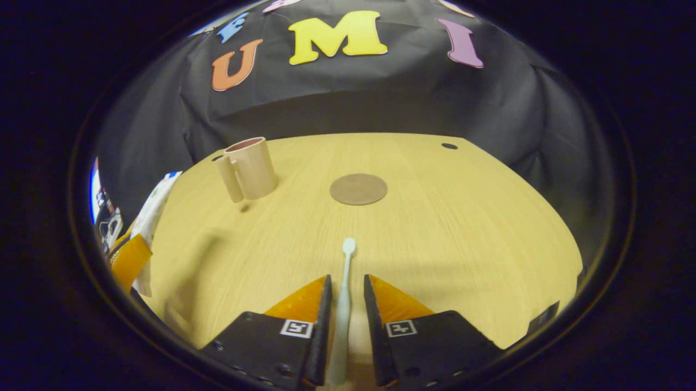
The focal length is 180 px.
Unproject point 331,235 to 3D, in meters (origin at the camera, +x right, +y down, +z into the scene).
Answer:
(-0.022, 0.047, 0.198)

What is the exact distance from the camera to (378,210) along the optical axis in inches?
9.22

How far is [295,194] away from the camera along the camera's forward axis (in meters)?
0.279

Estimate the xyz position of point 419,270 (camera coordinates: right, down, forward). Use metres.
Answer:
(0.069, 0.080, 0.151)

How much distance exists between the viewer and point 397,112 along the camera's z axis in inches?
20.51

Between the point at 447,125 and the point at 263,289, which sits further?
the point at 447,125

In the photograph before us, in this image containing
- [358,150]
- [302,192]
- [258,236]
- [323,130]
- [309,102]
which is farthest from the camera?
[323,130]

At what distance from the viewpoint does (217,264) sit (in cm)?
15.5

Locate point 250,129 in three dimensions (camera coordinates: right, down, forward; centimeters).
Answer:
(-41.3, -33.2, 57.8)

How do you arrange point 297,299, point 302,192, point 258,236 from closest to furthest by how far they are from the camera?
1. point 297,299
2. point 258,236
3. point 302,192

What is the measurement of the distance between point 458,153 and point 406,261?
16.54 inches

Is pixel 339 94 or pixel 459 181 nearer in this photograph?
pixel 459 181

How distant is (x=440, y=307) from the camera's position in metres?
0.112

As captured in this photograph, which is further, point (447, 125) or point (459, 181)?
point (447, 125)

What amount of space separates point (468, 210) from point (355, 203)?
17.4 centimetres

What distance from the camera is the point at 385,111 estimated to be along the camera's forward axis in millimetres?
522

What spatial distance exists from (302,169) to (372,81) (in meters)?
0.419

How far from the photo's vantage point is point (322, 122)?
0.569 metres

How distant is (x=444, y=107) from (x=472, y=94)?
0.144 meters

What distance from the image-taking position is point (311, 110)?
21.10 inches

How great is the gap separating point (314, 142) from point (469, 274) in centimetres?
55.2

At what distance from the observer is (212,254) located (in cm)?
16.8

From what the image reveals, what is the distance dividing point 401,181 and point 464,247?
0.173 m
